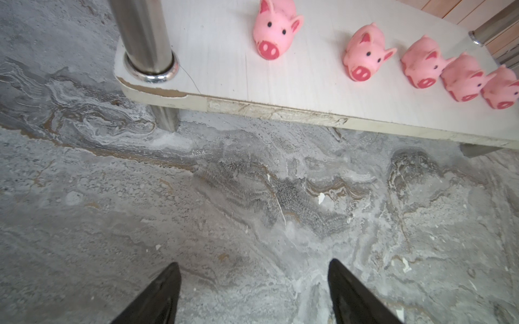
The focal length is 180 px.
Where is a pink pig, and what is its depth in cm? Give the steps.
Position in the image: (278, 23)
Opposite edges: (255, 23), (295, 33)
Apparent size = √((295 − 255)² + (33 − 23)²) = 41 px
Physical size ≈ 3.0 cm
Depth = focal length × physical size / apparent size = 180 × 3.0 / 41 = 13.2 cm
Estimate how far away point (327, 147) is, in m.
0.218
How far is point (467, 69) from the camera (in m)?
0.196
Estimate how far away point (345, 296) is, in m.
0.076
